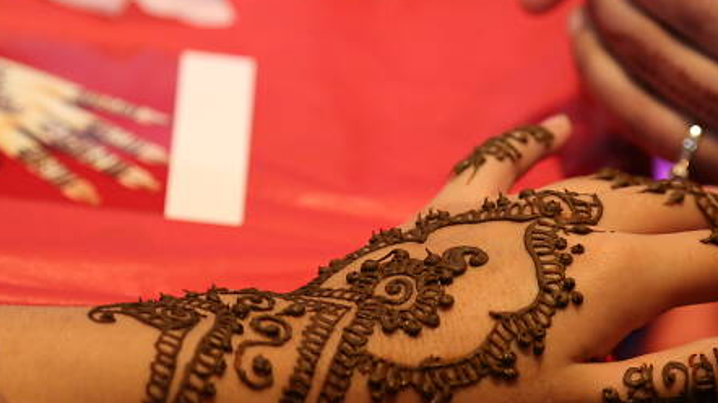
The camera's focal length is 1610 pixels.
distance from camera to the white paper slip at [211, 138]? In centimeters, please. The white paper slip at [211, 138] appears at a camera distance of 57.0 cm.
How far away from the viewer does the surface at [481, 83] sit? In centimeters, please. The camera sees the surface at [481, 83] at a depth of 63.3 cm.
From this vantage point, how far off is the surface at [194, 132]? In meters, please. The surface at [194, 132] lies at roughly 0.571 m from the camera.
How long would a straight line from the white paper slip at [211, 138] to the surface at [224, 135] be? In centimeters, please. The estimated distance from the surface at [224, 135] to the white paper slip at [211, 138] is 0.5 cm.
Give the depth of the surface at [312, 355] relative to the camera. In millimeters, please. Seen from the camera, the surface at [312, 355] lies at a depth of 436 mm.
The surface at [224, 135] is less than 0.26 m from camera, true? no
